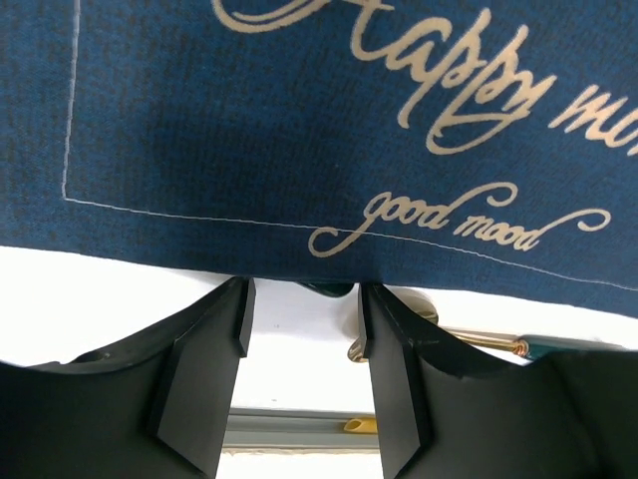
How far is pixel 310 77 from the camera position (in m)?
0.10

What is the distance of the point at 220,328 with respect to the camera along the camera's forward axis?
0.12 metres

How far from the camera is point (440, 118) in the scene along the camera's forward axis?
0.11 metres

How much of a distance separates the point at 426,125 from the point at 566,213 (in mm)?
73

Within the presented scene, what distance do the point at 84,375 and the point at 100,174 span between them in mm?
70

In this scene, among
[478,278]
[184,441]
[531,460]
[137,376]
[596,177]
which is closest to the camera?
[531,460]

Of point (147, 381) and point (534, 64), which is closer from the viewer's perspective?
point (147, 381)

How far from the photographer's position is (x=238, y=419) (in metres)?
0.23

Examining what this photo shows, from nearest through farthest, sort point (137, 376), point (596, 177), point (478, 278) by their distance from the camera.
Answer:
point (137, 376) < point (596, 177) < point (478, 278)

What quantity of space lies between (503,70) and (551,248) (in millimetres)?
84

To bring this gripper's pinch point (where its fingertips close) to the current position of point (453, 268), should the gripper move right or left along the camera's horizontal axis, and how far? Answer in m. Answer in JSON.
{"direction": "right", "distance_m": 0.060}

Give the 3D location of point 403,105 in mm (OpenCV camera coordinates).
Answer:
(23, -38, 107)

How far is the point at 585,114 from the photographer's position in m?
0.12

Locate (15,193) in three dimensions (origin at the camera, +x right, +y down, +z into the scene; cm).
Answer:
(-7.9, -1.3, 10.1)

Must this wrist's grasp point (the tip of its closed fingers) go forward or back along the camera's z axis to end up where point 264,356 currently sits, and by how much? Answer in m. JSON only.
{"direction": "forward", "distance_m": 0.038}

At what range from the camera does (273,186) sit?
4.58 inches

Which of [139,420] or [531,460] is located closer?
[531,460]

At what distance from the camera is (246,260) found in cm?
13.2

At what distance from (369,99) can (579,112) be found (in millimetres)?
66

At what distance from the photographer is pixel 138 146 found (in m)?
0.10

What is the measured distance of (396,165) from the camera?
0.12m

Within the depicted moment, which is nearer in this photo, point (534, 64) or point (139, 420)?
point (139, 420)

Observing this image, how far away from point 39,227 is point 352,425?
22.8 centimetres

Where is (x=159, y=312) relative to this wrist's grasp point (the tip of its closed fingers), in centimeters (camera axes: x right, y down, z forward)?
(-5.8, 1.1, 0.6)

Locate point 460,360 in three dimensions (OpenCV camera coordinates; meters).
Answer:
(0.026, 0.022, 0.072)

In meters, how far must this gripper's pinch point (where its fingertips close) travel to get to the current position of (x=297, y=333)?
0.04
